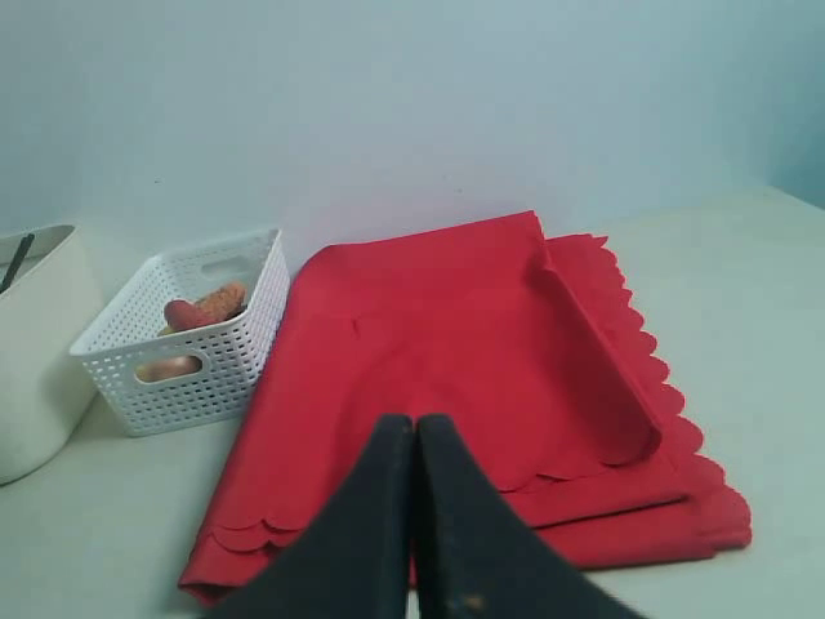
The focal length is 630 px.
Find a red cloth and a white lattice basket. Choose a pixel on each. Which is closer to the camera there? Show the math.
Red cloth: at (494, 325), depth ≈ 54.7 cm
White lattice basket: at (184, 267), depth ≈ 68.9 cm
Comparison: 54.7 < 68.9
Closer: red cloth
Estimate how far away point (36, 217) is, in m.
0.664
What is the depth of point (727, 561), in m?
0.319
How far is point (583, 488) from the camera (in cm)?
36.7
